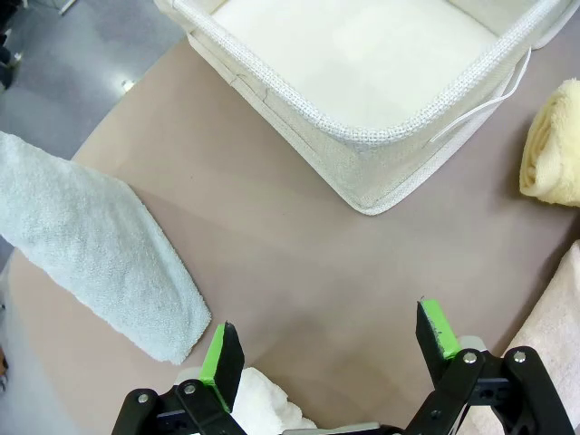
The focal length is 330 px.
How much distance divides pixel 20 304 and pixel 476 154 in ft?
1.815

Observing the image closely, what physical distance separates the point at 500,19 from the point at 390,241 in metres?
0.219

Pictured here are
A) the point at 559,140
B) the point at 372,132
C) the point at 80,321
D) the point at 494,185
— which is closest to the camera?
the point at 372,132

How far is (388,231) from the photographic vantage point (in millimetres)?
238

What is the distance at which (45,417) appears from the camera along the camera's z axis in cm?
30.8

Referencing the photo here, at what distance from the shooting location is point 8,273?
0.347 metres

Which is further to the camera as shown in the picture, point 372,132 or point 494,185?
point 494,185

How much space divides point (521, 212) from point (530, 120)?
0.268 ft

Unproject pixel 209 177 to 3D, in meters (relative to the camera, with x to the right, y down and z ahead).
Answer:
(-0.067, -0.038, 0.278)

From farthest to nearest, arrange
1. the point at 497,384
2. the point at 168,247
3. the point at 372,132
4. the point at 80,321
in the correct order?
the point at 80,321 → the point at 168,247 → the point at 372,132 → the point at 497,384

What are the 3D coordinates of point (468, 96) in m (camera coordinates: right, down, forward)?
(0.074, -0.051, 0.113)

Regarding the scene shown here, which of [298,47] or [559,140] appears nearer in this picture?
[559,140]

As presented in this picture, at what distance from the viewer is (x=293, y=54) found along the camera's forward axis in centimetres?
26.9

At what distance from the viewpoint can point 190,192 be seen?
0.922 ft

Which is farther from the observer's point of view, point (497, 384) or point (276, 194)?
point (276, 194)

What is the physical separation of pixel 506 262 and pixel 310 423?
0.640 ft

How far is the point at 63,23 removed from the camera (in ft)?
5.883

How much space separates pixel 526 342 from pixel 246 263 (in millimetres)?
236

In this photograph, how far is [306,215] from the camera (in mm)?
254

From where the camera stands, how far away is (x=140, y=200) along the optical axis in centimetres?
29.2

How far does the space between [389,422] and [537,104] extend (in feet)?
0.974

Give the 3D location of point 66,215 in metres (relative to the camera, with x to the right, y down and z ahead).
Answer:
(-0.145, -0.004, 0.183)

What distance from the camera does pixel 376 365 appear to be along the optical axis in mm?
228
